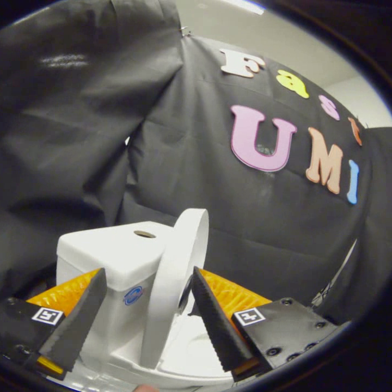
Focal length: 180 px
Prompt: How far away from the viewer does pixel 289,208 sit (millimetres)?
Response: 736

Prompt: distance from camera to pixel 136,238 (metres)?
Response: 0.278

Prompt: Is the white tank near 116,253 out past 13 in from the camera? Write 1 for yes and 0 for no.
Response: 0

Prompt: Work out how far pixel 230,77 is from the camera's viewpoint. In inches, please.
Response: 28.9

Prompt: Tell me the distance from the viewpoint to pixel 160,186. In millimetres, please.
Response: 645

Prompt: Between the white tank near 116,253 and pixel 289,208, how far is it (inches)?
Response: 30.0

